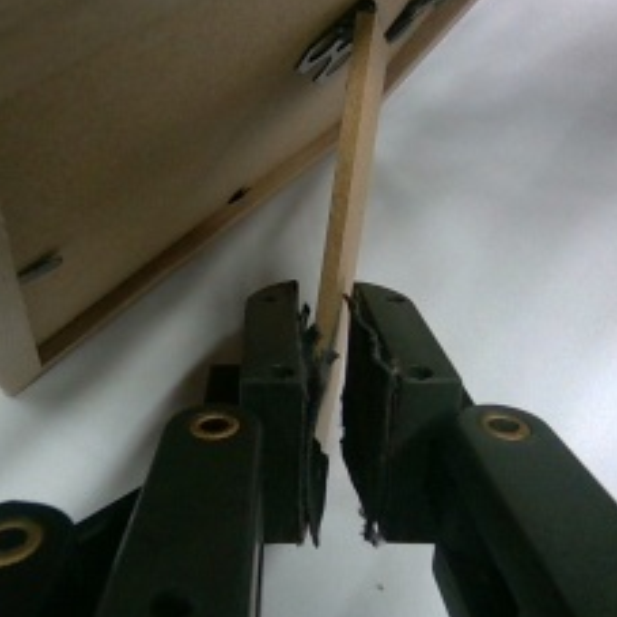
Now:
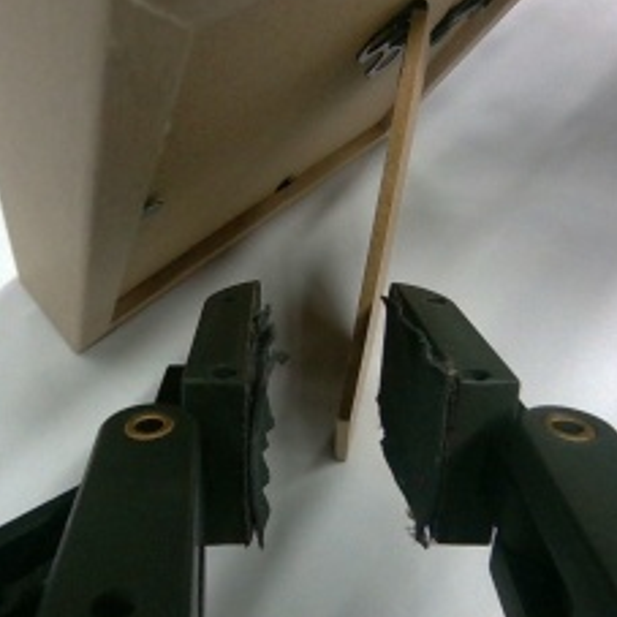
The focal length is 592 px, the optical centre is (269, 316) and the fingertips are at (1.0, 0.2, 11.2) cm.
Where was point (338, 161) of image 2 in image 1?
[299, 164]
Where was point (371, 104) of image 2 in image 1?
[326, 107]
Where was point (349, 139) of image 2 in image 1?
[307, 142]
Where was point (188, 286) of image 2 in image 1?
[133, 315]
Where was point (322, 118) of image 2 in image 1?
[267, 129]
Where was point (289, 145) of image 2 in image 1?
[231, 162]
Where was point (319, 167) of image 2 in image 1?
[277, 173]
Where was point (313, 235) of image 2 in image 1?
[282, 239]
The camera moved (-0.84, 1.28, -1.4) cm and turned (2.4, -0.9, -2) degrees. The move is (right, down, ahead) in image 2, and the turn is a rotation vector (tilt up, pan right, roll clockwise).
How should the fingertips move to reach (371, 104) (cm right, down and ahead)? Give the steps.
Match in image 1: (326, 107)
Lens distortion: small
Corrected for the turn = (326, 107) rotated by (-2.4, 0.9, 2) degrees = (341, 136)
Disparity in y = 136 - 104 = 32 px
Pixels from centre = 136 - 316 = -180 px
Depth = (focal length × move down - pixels from centre × move ahead) / disparity = (592 × 1.28 - (-180) × (-1.4)) / 32 = (757.76 - 252) / 32 = 505.76 / 32 = 15.8 cm
Right of the camera = (x - centre x) × depth / focal length = (371 - 269) × 15.8 / 592 = 2.7 cm
Down from the camera = (y - centre y) × depth / focal length = (104 - 316) × 15.8 / 592 = -5.7 cm
Offset = (right, down, depth) - fingertips = (2.7, -5.7, 15.8) - (1.0, 0.2, 11.2) = (1.7, -5.9, 4.6) cm
Would the fingertips close on that exact spot? no
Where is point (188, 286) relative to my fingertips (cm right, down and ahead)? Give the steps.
Match in image 1: (133, 315)
Lens distortion: small
Corrected for the turn = (133, 315) rotated by (-2.4, 0.9, 2) degrees = (142, 335)
Disparity in y = 335 - 286 = 49 px
Pixels from centre = 335 - 316 = 19 px
Depth = (focal length × move down - pixels from centre × move ahead) / disparity = (592 × 1.28 - 19 × (-1.4)) / 49 = (757.76 - (-26.6)) / 49 = 784.36 / 49 = 16.0 cm
Right of the camera = (x - centre x) × depth / focal length = (188 - 269) × 16.0 / 592 = -2.2 cm
Down from the camera = (y - centre y) × depth / focal length = (286 - 316) × 16.0 / 592 = -0.8 cm
Offset = (right, down, depth) - fingertips = (-2.2, -0.8, 16.0) - (1.0, 0.2, 11.2) = (-3.2, -1.0, 4.8) cm
Would the fingertips close on that exact spot? no
